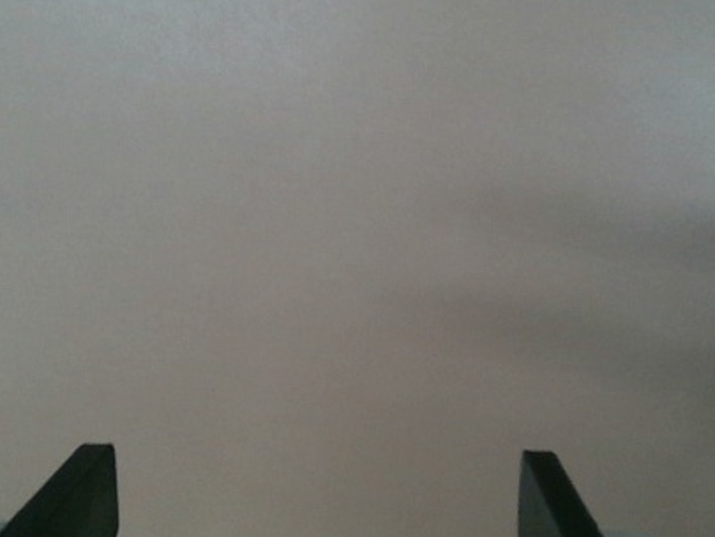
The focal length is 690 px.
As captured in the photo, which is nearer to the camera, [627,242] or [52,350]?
[627,242]

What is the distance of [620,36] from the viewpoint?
54.0 cm

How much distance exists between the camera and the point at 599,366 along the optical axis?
0.607 m

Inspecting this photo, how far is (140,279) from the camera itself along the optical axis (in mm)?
609

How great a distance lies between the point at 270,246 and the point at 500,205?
0.200m

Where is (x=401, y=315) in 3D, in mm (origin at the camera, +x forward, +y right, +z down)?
(605, 39, 40)

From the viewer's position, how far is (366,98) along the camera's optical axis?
56.1 cm

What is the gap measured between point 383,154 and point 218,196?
0.483 ft

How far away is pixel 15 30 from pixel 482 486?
573mm

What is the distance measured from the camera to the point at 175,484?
65.6 centimetres

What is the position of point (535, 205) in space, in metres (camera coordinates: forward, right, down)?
(0.576, 0.151, -0.054)

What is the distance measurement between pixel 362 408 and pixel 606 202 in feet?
0.919

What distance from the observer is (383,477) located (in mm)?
644

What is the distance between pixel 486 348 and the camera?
608 millimetres

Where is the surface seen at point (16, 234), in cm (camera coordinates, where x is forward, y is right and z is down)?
(60.4, -30.2, -3.1)

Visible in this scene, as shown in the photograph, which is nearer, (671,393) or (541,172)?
(541,172)

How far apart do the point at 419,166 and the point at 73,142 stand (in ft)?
0.975

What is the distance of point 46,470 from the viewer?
0.659m

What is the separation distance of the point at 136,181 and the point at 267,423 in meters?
0.247

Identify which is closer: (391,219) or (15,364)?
(391,219)

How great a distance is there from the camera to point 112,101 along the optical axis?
1.878ft
